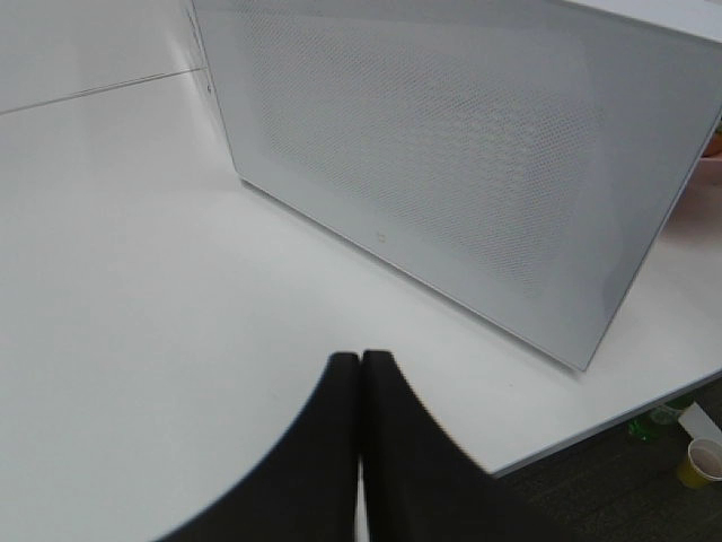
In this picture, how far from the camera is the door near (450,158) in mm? 339 millimeters
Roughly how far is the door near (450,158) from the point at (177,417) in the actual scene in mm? 252 millimeters
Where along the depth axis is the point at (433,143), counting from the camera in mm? 341 millimeters
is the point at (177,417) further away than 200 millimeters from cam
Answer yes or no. Yes
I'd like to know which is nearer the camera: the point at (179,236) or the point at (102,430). The point at (102,430)
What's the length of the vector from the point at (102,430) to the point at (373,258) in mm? 239 millimeters
